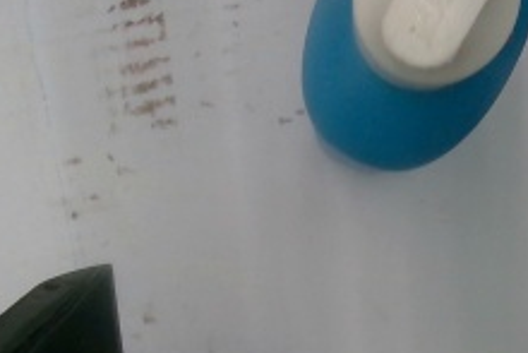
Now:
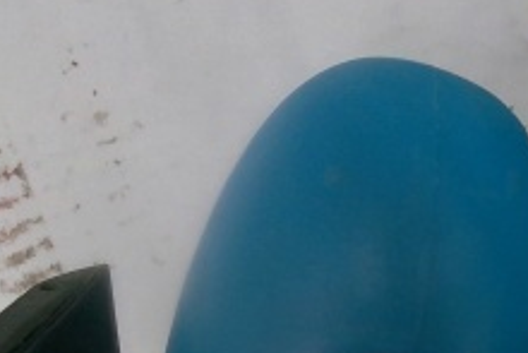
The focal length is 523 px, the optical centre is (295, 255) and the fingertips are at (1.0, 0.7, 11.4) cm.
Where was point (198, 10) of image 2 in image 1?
out of view
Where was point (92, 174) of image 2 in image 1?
[214, 30]
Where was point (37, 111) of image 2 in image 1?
out of view
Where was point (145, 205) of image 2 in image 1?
[249, 61]
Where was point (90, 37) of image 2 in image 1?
out of view
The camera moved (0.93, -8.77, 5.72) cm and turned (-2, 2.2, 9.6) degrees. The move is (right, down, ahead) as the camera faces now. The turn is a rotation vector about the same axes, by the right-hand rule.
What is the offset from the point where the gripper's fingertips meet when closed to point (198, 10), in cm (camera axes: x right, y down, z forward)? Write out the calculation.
Same point in image 1: out of view, so can't triangulate
Depth ≈ 21.2 cm
Right of the camera = (x - centre x) · depth / focal length = (198 - 295) · 21.2 / 523 = -3.9 cm
Down from the camera = (y - centre y) · depth / focal length = (10 - 255) · 21.2 / 523 = -9.9 cm
Offset = (right, down, depth) - fingertips = (-3.9, -9.9, 21.2) - (1.0, 0.7, 11.4) = (-4.9, -10.6, 9.8) cm
Between the fingers? no
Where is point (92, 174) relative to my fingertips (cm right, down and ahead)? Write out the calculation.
Same point in image 1: (214, 30)
Lens distortion: small
With the camera's turn undone = (214, 30) rotated by (2, -2.2, -9.6) degrees = (153, 25)
Parallax in y = 25 - 174 = -149 px
Pixels from centre = 25 - 255 = -230 px
Depth = (focal length · move down - pixels from centre · move ahead) / parallax = (523 · (-8.77) - (-230) · 5.72) / (-149) = (-4586.71 - (-1315.6)) / (-149) = -3271.11 / (-149) = 22.0 cm
Right of the camera = (x - centre x) · depth / focal length = (92 - 295) · 22.0 / 523 = -8.5 cm
Down from the camera = (y - centre y) · depth / focal length = (174 - 255) · 22.0 / 523 = -3.4 cm
Offset = (right, down, depth) - fingertips = (-8.5, -3.4, 22.0) - (1.0, 0.7, 11.4) = (-9.5, -4.1, 10.6) cm
Between the fingers? no
